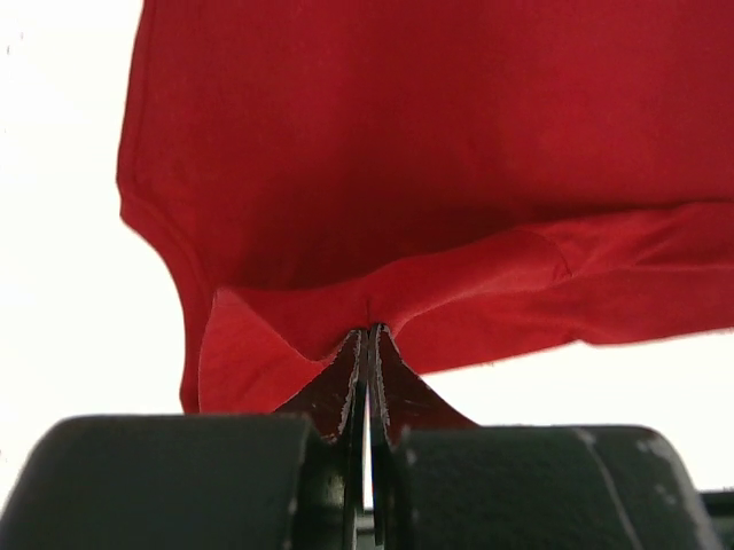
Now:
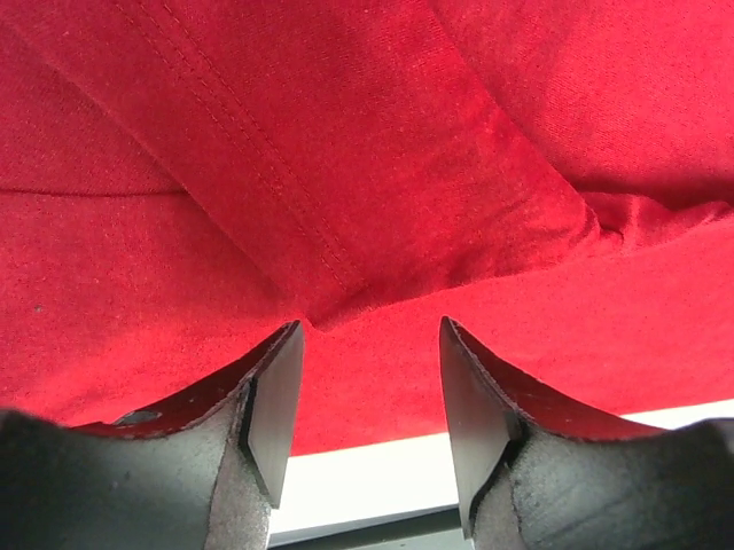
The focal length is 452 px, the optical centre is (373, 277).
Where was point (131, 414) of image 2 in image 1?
on the gripper
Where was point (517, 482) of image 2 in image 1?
on the gripper
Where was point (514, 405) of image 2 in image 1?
on the gripper
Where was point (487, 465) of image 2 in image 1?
on the gripper
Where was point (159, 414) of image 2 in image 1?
on the gripper
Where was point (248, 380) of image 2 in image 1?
on the gripper
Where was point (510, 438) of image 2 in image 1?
on the gripper
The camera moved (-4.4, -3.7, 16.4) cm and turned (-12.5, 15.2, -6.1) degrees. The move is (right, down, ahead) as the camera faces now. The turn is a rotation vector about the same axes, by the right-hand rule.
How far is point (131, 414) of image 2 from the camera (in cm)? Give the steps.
Same point in image 1: it moves with the camera, so can't triangulate
Estimated depth ≈ 7.8 cm
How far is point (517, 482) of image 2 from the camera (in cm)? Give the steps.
Same point in image 1: it moves with the camera, so can't triangulate
Estimated depth ≈ 6.3 cm
